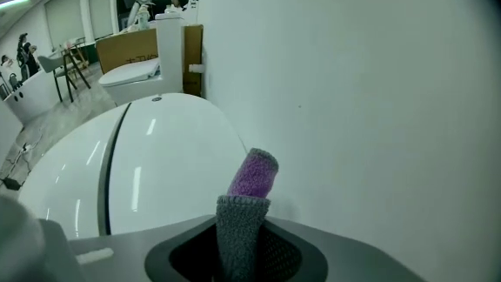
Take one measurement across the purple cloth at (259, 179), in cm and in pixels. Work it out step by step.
Actual size ≈ 2.7 cm
Edges: (239, 169), (271, 186)
Apparent size = √((271 − 239)² + (186 − 169)²) = 36 px
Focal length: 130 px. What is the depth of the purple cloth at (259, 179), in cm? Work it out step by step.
Depth = focal length × actual size ÷ apparent size = 130 × 2.7 ÷ 36 = 9.8 cm
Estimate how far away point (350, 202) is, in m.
0.073
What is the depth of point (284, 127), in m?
0.137
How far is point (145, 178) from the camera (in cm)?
15.2
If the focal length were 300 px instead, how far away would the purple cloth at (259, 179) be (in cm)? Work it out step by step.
Depth = focal length × actual size ÷ apparent size = 300 × 2.7 ÷ 36 = 22.5 cm
